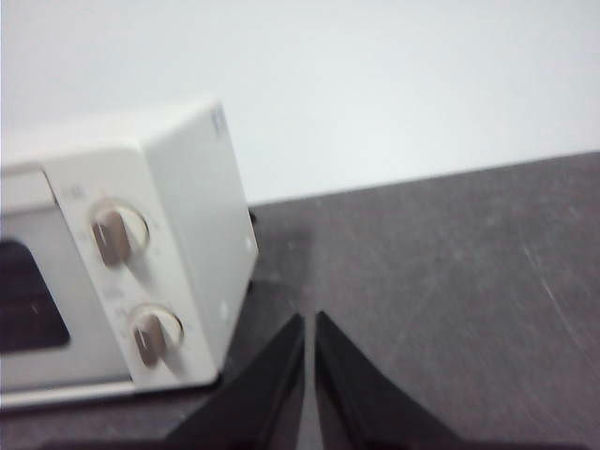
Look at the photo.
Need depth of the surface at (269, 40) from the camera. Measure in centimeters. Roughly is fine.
Around 65 cm
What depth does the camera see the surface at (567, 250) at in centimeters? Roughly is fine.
Around 45 cm
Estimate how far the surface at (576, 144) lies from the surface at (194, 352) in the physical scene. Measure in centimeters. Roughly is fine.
Around 72 cm
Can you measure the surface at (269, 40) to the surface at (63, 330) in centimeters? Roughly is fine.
Around 51 cm
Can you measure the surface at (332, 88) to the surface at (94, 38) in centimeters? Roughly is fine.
Around 37 cm
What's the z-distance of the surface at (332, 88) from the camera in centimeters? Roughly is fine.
Around 68 cm
